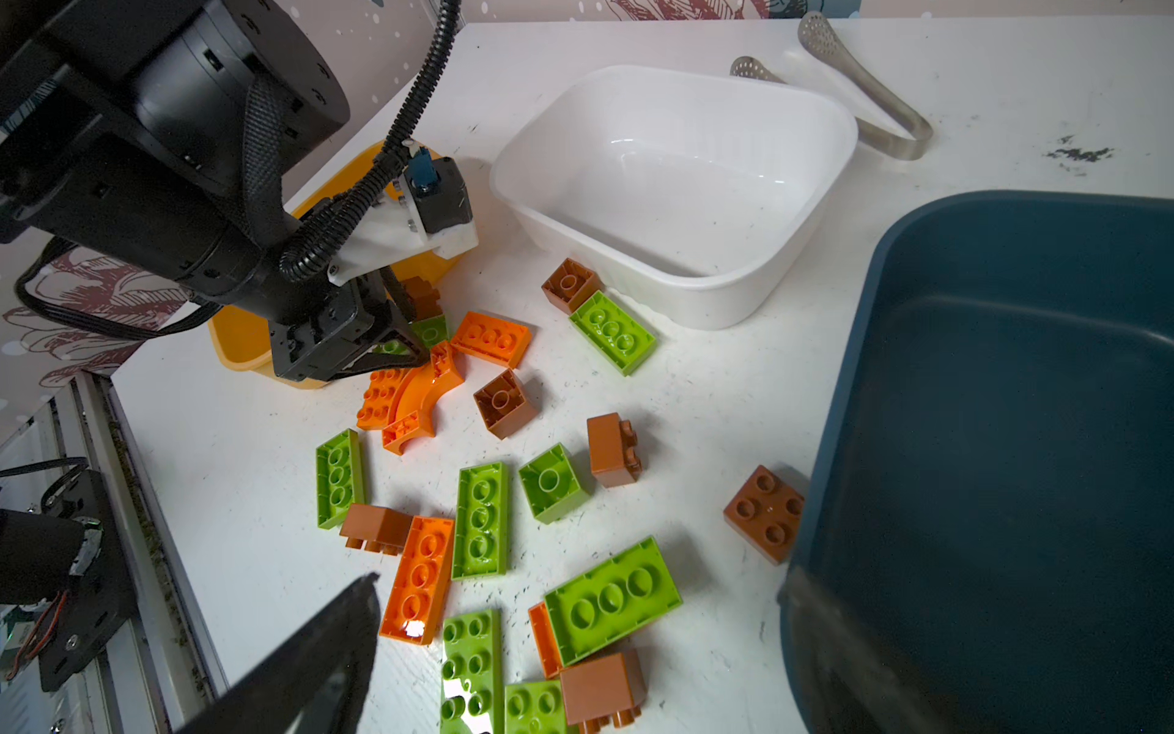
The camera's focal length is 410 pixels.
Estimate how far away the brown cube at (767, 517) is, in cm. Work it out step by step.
Actual size ≈ 3.3 cm
Edges: (749, 541), (791, 487)
Size in the image = √((791 - 749)² + (541 - 487)²) = 68 px
Distance = focal length × actual size / size in the image = 410 × 3.3 / 68 = 19.9 cm
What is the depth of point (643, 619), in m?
0.197
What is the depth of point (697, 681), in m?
0.197
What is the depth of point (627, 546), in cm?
23.5
